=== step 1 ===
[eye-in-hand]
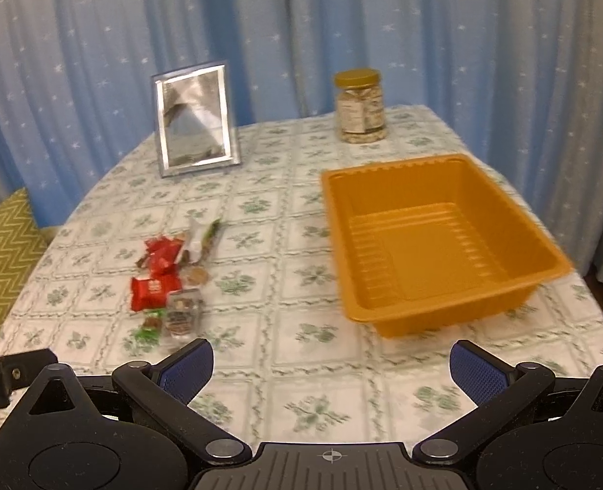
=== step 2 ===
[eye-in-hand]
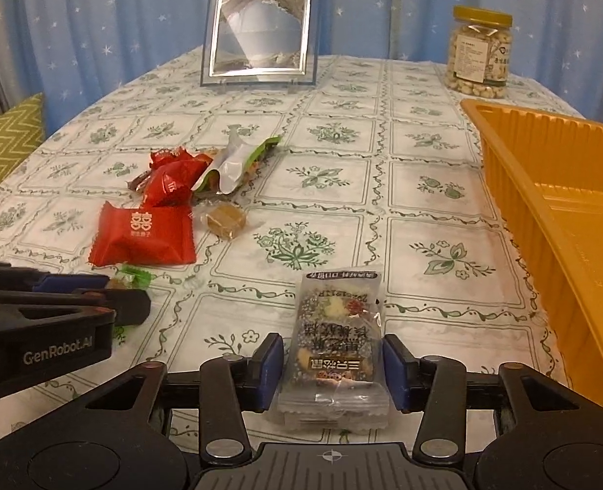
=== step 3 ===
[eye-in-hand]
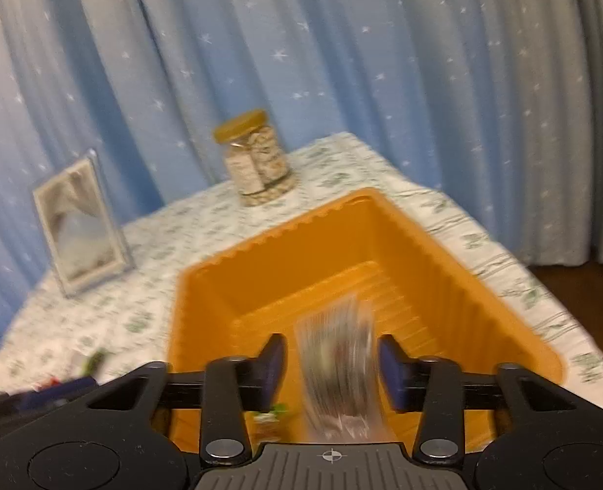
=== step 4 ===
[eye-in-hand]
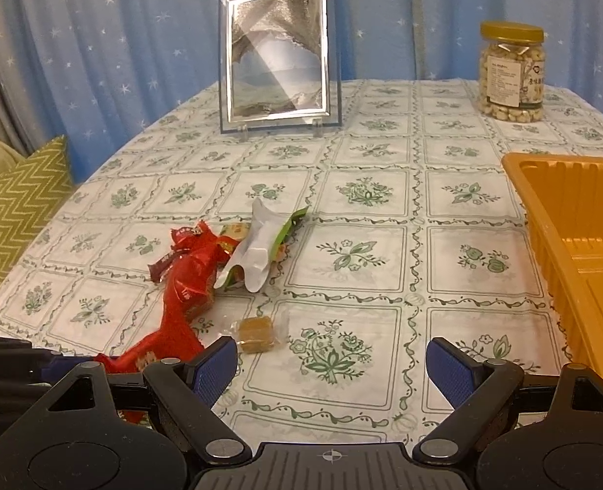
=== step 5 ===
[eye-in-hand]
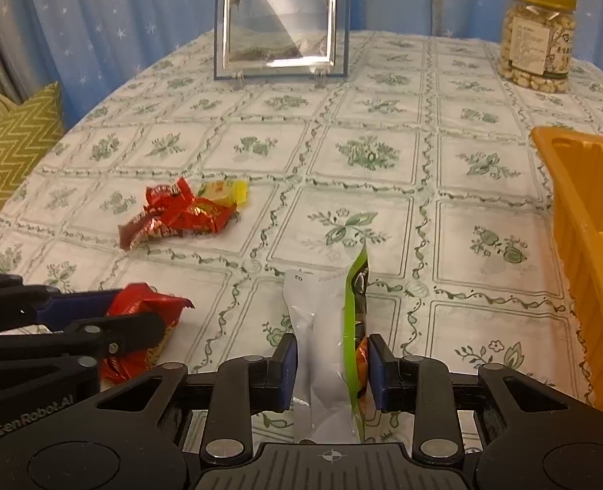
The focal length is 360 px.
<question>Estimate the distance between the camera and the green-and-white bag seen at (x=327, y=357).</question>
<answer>Approximately 13.1 cm</answer>
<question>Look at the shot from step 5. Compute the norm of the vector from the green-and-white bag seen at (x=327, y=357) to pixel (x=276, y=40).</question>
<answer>Approximately 39.3 cm</answer>
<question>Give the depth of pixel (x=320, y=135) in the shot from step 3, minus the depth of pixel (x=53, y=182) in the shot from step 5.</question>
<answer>46.1 cm</answer>
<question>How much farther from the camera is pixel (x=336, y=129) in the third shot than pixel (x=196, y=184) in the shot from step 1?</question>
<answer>13.0 cm</answer>
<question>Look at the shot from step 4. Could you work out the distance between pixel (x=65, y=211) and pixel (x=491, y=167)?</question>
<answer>Approximately 53.4 cm</answer>
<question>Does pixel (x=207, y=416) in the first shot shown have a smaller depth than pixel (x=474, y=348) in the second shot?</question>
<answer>No</answer>
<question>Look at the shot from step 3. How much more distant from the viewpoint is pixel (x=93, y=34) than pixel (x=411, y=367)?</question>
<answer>Approximately 51.6 cm</answer>
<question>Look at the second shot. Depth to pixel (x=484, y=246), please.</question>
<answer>Approximately 22.2 cm</answer>
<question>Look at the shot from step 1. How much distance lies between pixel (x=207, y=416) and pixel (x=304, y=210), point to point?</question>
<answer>Approximately 33.1 cm</answer>
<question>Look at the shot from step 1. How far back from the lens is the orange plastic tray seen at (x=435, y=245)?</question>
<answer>Approximately 43.3 cm</answer>
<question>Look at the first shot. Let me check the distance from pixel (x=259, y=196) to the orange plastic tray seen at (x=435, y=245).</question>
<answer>Approximately 29.5 cm</answer>
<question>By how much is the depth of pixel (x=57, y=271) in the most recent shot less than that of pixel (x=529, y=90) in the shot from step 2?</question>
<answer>27.4 cm</answer>
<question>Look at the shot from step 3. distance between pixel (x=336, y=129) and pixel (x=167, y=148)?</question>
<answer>Approximately 38.7 cm</answer>
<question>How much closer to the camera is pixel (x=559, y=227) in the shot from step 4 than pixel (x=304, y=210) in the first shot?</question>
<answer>30.0 cm</answer>
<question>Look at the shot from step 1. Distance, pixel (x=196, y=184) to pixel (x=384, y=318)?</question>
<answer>Approximately 51.2 cm</answer>
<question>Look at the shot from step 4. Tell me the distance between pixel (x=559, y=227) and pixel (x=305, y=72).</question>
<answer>Approximately 35.5 cm</answer>
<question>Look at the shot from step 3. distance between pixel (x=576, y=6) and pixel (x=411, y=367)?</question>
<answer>Approximately 116.7 cm</answer>
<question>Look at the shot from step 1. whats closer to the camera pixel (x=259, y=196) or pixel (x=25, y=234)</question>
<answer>Pixel (x=259, y=196)</answer>
